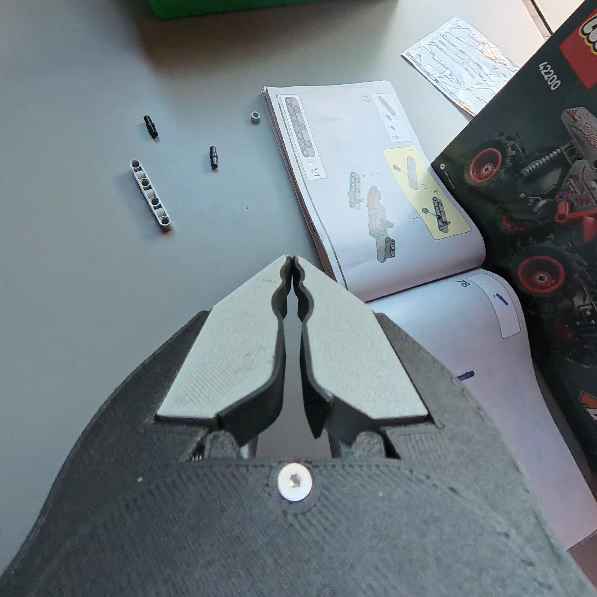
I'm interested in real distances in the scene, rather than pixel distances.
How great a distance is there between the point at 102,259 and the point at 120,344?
57mm

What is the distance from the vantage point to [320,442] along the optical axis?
0.602 ft

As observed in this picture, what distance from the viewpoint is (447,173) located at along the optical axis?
23.5cm

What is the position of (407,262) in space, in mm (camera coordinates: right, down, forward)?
(79, -27, 208)

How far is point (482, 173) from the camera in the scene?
208mm

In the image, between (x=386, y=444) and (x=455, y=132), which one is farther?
(x=455, y=132)

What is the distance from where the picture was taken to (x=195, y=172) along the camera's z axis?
20.8 centimetres

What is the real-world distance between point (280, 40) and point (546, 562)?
352mm

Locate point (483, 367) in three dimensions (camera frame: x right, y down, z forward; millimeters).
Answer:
(131, 48, 206)

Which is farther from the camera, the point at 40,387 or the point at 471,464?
the point at 40,387

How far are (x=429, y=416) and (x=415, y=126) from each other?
0.915ft

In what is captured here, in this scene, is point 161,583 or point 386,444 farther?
point 386,444

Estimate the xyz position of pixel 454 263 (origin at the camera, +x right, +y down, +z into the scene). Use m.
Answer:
(0.119, -0.027, 0.219)

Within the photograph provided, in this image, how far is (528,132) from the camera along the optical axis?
0.17 meters

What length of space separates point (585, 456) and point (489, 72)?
1.186ft

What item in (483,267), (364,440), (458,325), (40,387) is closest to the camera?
(364,440)

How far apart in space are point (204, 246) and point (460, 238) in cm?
19.1

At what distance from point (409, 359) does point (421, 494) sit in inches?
1.40

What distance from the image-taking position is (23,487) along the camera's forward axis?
150 millimetres

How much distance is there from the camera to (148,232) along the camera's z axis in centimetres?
19.2

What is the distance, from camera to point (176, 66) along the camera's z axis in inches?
8.88

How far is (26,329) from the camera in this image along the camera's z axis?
16.6 centimetres

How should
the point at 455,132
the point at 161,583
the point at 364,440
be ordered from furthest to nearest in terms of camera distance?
the point at 455,132, the point at 364,440, the point at 161,583
